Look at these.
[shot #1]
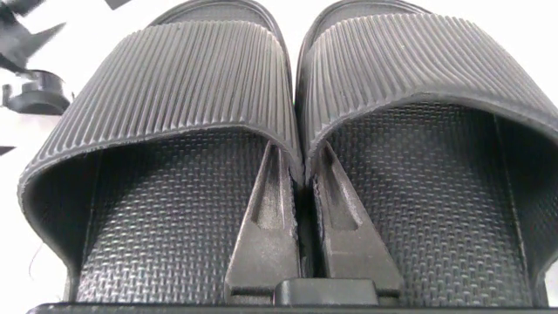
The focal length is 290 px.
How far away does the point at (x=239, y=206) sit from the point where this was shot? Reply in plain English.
4.4 inches from the camera.
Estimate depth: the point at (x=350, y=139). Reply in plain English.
About 5.0 inches.
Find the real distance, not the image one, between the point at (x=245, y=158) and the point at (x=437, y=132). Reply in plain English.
That's roughly 3.5 inches.
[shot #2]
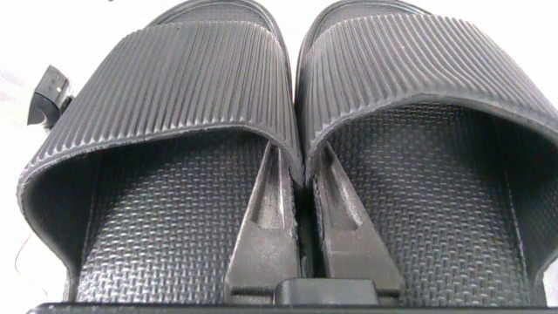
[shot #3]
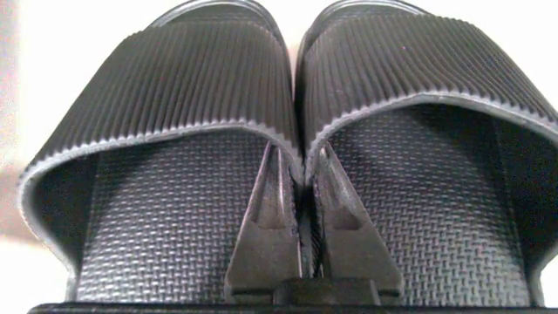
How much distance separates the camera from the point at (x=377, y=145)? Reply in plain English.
The point at (x=377, y=145) sits about 4.2 inches away.
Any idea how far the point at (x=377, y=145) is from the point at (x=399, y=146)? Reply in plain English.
About 0.3 inches, straight-line.
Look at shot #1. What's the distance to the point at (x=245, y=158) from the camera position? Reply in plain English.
It's roughly 4.9 inches from the lens.
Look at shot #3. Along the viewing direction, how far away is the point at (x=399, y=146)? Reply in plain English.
It's about 4.3 inches away.
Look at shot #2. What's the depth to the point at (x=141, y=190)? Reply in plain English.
Somewhere near 4.2 inches.
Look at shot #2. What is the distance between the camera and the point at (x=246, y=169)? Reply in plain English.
The point at (x=246, y=169) sits about 4.4 inches away.
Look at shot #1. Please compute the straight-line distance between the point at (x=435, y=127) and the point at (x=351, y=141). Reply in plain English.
I get 1.6 inches.
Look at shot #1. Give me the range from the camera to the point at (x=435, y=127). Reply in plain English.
Depth: 5.2 inches.
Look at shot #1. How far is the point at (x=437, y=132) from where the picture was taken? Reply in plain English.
5.1 inches or so.
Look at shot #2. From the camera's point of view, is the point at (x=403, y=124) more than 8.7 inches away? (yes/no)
no
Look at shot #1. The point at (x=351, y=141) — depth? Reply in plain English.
The point at (x=351, y=141) sits about 5.0 inches away.
